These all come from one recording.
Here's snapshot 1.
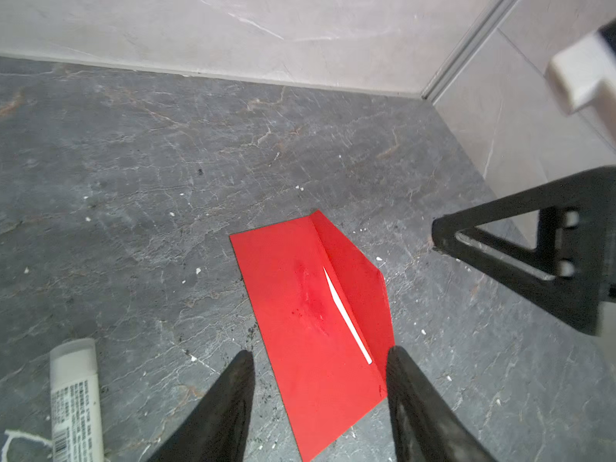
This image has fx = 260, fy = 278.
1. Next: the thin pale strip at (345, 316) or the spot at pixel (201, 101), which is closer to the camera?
thin pale strip at (345, 316)
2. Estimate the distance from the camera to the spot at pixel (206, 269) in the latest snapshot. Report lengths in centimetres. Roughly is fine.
28
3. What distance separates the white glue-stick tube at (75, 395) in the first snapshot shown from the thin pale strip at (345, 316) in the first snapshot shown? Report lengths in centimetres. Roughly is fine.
24
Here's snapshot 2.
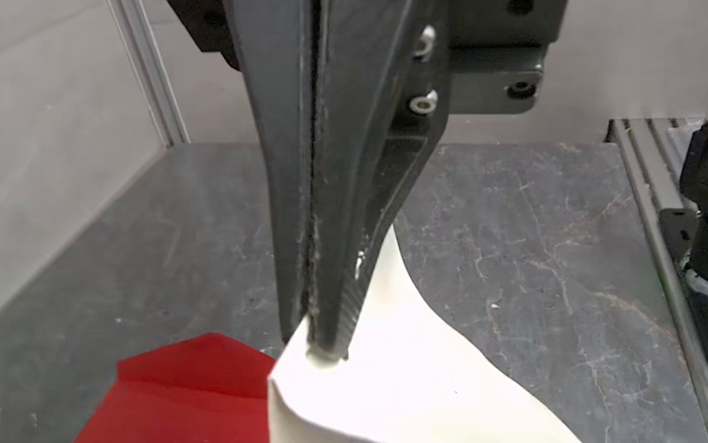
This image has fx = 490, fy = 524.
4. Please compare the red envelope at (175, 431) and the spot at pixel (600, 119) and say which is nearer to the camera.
red envelope at (175, 431)
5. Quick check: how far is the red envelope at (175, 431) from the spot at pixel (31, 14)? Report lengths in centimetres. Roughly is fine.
54
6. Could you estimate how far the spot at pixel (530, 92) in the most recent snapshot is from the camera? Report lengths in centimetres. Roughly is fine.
14
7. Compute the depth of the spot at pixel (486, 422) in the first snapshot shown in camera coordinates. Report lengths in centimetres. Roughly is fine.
32
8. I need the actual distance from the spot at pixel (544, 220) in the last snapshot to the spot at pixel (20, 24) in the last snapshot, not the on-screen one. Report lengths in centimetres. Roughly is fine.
69
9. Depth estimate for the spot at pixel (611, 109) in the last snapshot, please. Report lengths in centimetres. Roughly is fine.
70
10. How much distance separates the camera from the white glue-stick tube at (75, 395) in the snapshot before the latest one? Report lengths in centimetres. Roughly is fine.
19
